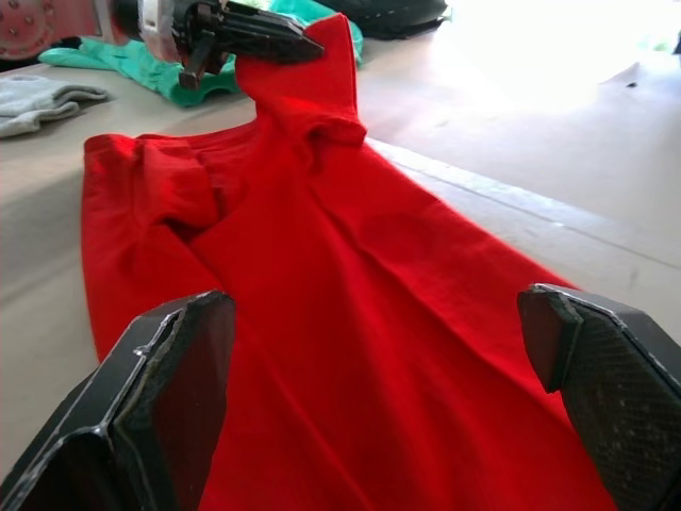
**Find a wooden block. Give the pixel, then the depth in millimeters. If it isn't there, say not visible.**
not visible

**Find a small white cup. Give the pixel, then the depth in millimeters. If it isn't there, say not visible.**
not visible

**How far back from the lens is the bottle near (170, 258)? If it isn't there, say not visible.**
not visible

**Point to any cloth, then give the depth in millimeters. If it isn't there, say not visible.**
(352, 277), 199 mm

